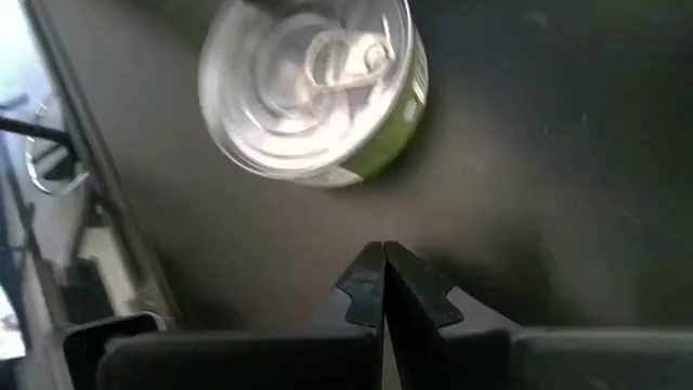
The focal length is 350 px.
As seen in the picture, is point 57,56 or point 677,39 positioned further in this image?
point 57,56

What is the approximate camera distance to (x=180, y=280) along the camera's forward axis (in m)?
0.181

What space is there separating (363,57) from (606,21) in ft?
0.277

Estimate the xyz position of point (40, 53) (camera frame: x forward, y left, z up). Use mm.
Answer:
(256, 228, 105)

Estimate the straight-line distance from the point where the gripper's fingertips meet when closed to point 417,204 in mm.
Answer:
36

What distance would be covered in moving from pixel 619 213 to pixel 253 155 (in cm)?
12.2

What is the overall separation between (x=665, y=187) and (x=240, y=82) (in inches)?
5.73

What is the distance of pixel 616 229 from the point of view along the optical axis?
0.112 meters

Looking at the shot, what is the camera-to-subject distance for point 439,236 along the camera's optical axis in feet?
0.438

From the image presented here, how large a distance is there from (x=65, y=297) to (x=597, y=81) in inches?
9.30

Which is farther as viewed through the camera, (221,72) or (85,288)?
(85,288)

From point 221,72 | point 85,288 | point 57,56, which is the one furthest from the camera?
point 57,56

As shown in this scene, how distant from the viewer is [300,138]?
12.0 centimetres

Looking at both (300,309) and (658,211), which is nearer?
(658,211)

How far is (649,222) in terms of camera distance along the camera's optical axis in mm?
109

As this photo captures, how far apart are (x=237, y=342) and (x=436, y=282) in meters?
0.050

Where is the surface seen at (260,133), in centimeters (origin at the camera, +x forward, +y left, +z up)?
(12.5, 3.2, 2.2)

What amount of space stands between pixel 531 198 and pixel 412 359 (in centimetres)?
7.8

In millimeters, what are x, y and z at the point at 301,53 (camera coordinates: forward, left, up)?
(127, 18, 52)

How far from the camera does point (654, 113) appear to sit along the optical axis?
0.112m

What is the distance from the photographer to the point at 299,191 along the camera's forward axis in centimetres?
15.9

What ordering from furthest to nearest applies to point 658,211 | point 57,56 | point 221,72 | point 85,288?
point 57,56
point 85,288
point 221,72
point 658,211

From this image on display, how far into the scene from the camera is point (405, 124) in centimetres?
12.7

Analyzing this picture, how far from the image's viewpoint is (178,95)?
19.7 cm

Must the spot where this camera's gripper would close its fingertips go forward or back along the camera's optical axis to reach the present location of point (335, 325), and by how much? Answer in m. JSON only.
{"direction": "back", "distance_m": 0.050}

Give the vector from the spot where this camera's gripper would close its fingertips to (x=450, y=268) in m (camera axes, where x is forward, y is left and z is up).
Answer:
(0.021, -0.026, -0.008)

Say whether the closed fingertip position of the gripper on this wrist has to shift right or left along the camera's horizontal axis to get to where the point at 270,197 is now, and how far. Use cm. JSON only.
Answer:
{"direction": "left", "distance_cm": 4.9}
